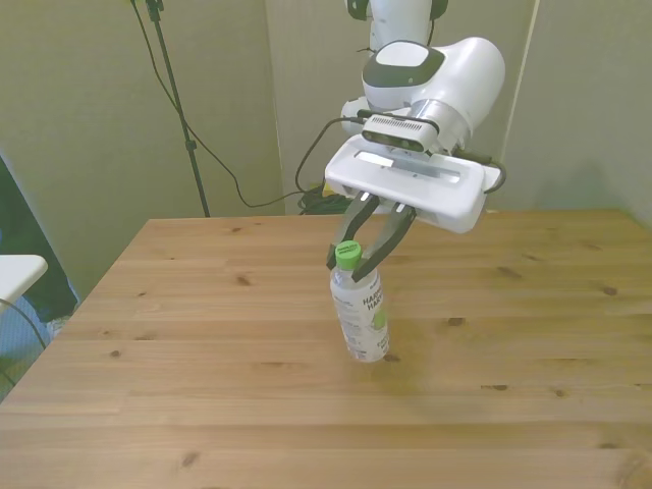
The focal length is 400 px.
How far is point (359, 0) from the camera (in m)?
0.784
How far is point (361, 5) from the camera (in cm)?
79.2
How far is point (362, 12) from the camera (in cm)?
80.9
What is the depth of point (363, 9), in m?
0.800
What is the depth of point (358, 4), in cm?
79.2
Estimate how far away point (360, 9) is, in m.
0.802
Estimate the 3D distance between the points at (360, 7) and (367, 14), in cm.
2.5
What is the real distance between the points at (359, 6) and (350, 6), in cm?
1.9
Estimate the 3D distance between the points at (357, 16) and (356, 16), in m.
0.003
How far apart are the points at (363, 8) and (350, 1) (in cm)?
2.8
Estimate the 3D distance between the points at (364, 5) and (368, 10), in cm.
1.6
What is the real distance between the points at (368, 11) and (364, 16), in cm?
1.6
